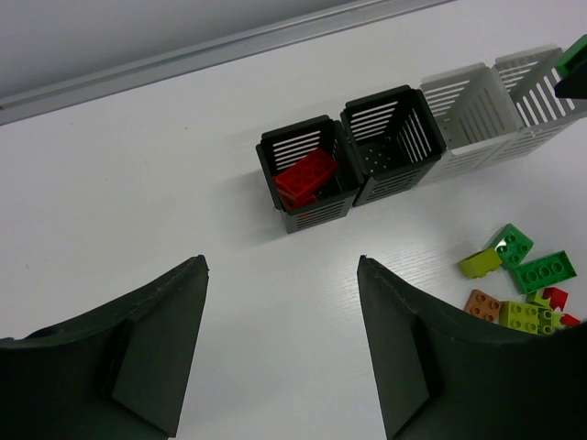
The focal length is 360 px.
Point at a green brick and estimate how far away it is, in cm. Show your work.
Location: (535, 275)
Opposite edges: (539, 260), (548, 285)
Span in the image = sqrt((548 - 539)^2 + (285 - 260)^2) = 27 px
True span ≈ 2.9 cm
Depth = focal length * true span / span in the image = 360 * 2.9 / 27 = 38.7 cm
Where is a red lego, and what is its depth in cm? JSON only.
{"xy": [553, 293], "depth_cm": 39.5}
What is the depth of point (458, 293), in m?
0.410
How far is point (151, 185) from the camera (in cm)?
44.5
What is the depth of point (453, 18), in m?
0.500
